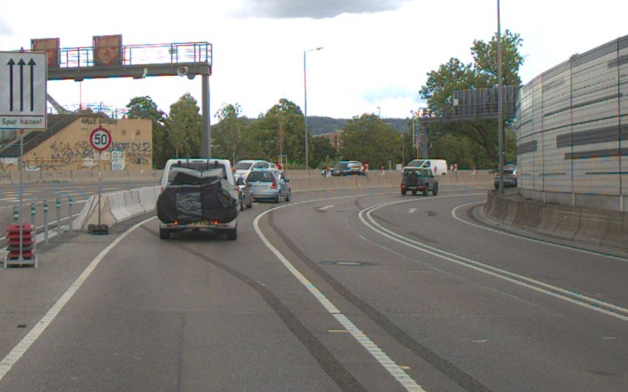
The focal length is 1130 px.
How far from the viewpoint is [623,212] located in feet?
87.9

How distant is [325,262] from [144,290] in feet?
19.9

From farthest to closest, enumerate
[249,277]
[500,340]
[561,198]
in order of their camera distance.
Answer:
[561,198], [249,277], [500,340]

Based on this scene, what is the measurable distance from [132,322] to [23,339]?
66.6 inches

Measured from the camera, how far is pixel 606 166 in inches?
1271

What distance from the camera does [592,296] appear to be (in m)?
15.8

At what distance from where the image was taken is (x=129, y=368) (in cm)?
920

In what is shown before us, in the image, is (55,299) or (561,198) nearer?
(55,299)

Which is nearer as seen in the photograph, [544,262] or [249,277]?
[249,277]

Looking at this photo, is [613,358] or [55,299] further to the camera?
[55,299]

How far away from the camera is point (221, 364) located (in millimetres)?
9500

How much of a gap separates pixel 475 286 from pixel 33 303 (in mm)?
6642

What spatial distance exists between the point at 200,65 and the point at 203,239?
1179 inches

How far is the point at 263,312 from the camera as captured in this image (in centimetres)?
1331

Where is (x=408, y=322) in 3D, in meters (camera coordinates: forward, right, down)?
(12.59, 1.03, 1.32)

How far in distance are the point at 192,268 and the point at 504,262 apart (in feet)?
21.6

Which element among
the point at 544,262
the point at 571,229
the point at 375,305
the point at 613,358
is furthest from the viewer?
the point at 571,229

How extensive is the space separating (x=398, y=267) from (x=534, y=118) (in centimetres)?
2399

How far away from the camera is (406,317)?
1315cm

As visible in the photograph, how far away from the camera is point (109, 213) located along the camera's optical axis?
3293 centimetres

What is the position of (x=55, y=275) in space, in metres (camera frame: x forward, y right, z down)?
(18.06, -4.21, 1.24)

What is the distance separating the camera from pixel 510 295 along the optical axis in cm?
1592

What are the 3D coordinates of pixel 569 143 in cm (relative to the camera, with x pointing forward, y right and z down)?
(3639, 806, -158)
